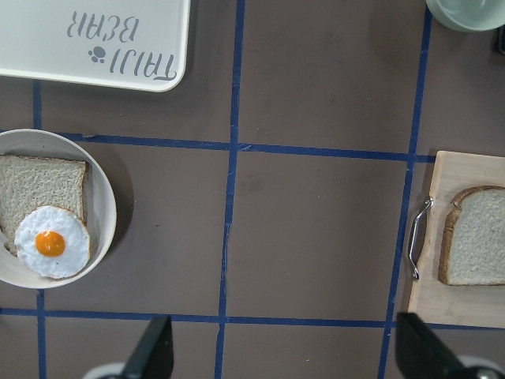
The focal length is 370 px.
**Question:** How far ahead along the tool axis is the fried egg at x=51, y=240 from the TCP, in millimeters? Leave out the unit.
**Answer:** 284

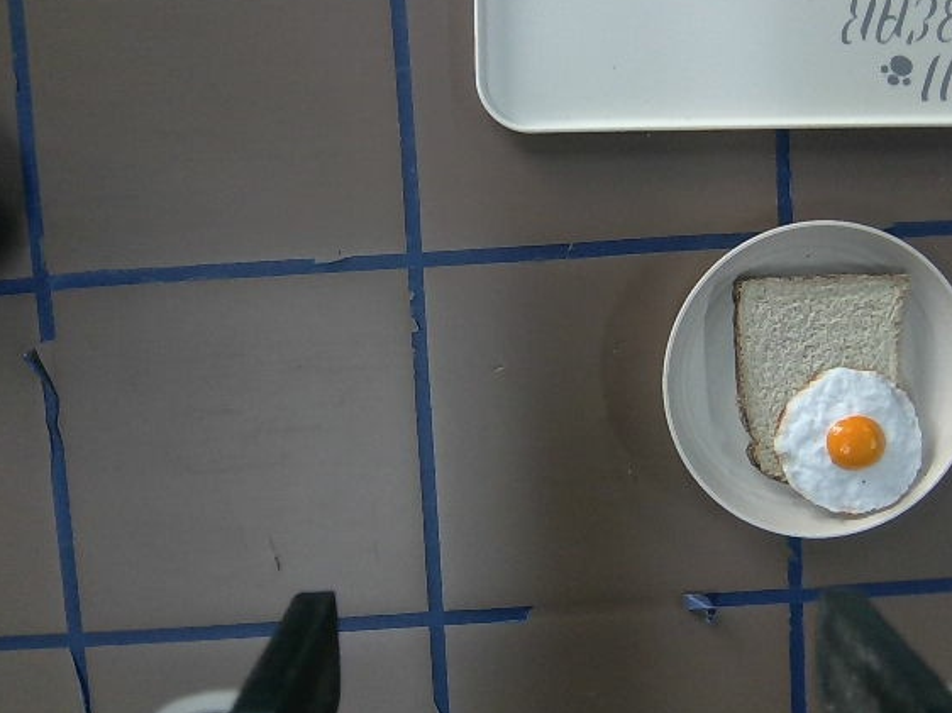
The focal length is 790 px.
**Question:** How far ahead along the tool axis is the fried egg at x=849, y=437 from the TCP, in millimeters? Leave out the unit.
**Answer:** 324

